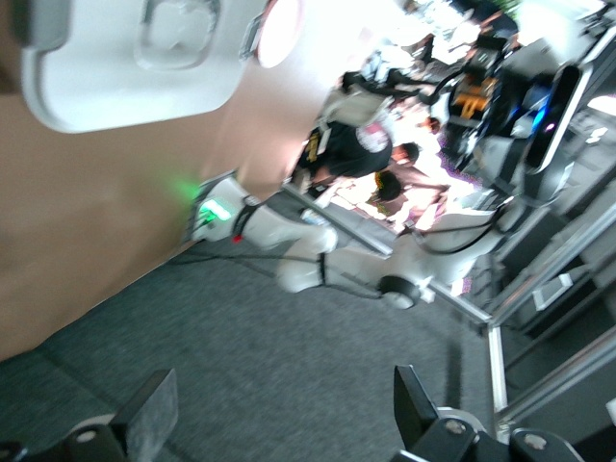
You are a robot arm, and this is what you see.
Looking through the camera, the spot at (141, 336) is about 37.9 in away.
Measured in 3D, the distance from the spot at (342, 288) to the spot at (278, 92) is 24.5 in.
The spot at (278, 92) lies at roughly 44.9 in from the camera.
The nearer to the camera, of the spot at (266, 442) and the spot at (312, 294), is the spot at (266, 442).
